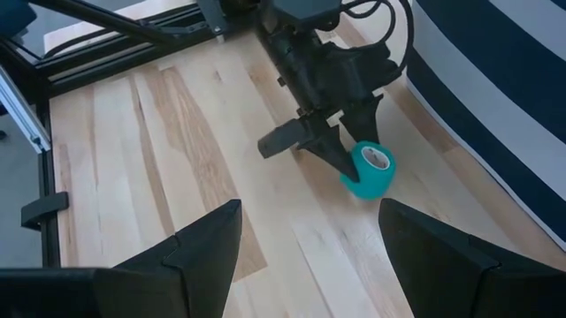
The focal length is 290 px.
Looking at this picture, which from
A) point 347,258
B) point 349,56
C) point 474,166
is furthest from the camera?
point 474,166

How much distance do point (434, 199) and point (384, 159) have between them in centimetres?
9.7

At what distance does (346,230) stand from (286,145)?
142mm

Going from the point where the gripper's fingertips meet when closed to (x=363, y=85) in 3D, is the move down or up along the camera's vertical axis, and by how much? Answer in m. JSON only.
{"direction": "up", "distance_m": 0.094}

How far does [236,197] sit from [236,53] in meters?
0.268

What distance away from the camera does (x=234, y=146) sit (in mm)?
414

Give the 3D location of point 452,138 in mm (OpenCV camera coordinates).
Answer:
(231, -31, 394)

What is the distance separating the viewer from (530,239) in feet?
1.074

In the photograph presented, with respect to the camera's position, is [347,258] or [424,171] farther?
[424,171]

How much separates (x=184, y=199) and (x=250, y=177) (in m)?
0.092

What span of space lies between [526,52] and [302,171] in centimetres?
25.4

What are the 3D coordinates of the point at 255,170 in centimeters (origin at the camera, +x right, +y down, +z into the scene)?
(-4.0, 1.3, 39.3)

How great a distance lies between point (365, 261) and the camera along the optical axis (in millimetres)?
330

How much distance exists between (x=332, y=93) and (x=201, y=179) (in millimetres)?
213

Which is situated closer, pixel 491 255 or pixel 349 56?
pixel 491 255

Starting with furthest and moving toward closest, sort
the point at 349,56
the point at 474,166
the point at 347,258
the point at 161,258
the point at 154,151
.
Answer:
the point at 154,151
the point at 474,166
the point at 347,258
the point at 349,56
the point at 161,258

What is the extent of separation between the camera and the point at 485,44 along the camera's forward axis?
236mm

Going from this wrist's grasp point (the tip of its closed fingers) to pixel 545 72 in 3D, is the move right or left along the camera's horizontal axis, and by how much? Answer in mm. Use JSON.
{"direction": "right", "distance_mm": 173}

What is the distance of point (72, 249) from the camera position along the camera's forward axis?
35.8 cm

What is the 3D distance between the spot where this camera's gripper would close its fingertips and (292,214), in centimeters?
25.7

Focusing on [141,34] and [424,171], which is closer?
[424,171]

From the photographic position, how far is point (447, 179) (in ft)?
1.206

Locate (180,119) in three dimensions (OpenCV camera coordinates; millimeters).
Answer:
(-159, -64, 443)

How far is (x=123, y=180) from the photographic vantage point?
1.311ft

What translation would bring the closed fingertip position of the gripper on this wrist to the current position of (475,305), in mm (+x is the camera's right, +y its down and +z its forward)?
(30, 12, -48)

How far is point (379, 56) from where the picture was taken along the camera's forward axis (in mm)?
293

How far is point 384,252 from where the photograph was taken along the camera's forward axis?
333 mm
